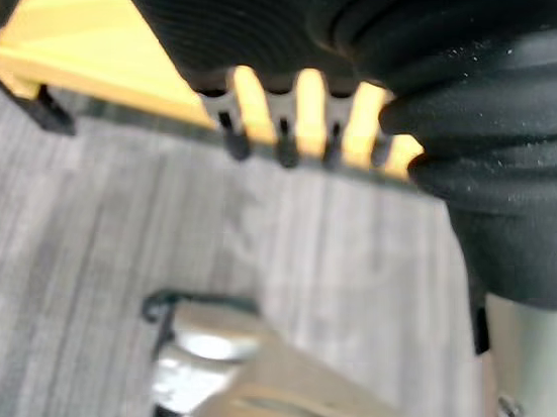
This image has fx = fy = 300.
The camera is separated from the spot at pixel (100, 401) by 45.6 centimeters.
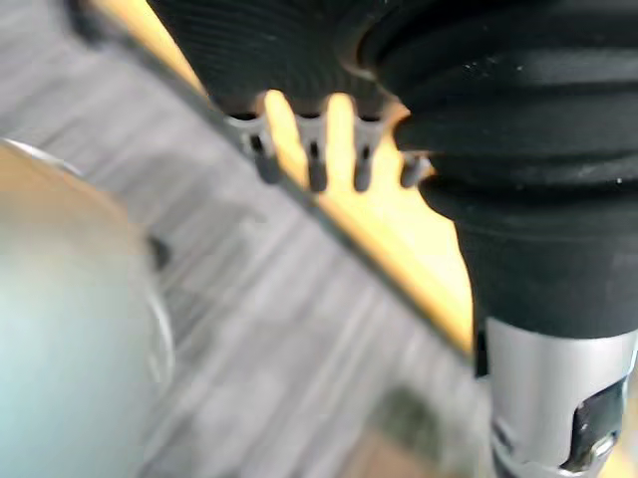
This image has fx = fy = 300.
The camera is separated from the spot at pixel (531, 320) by 7.0 centimeters.
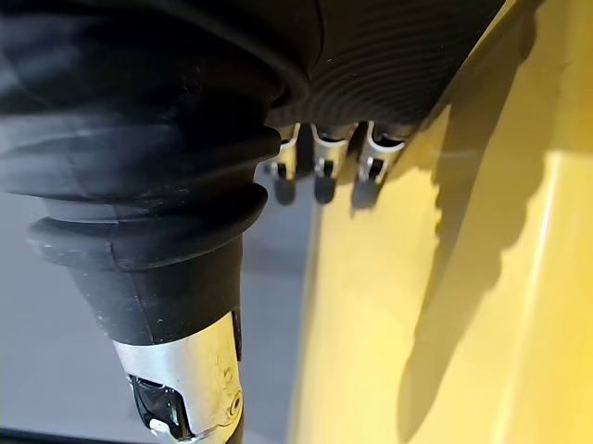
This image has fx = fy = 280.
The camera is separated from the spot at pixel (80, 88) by 4.0 centimeters.
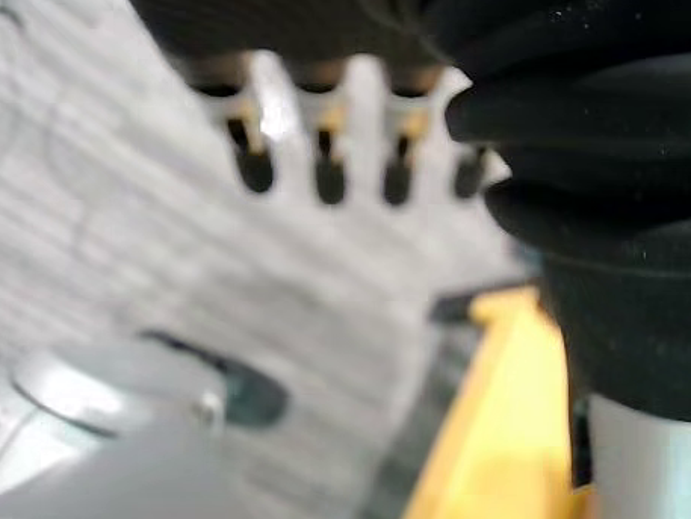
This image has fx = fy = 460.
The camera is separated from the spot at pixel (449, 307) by 61.8 centimeters.
